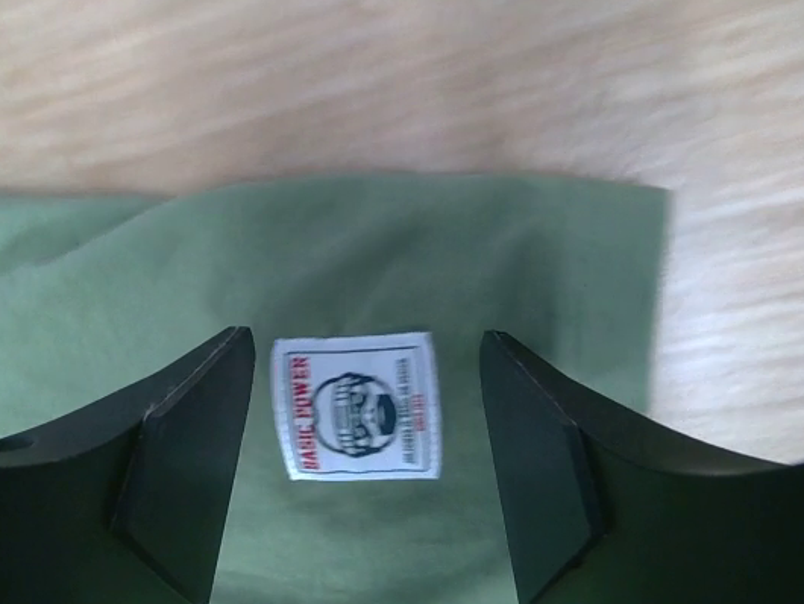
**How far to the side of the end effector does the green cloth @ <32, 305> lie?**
left 9.8 cm

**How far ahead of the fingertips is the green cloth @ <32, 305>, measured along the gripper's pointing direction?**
roughly 2.2 cm

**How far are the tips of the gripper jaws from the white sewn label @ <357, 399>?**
roughly 1.5 cm

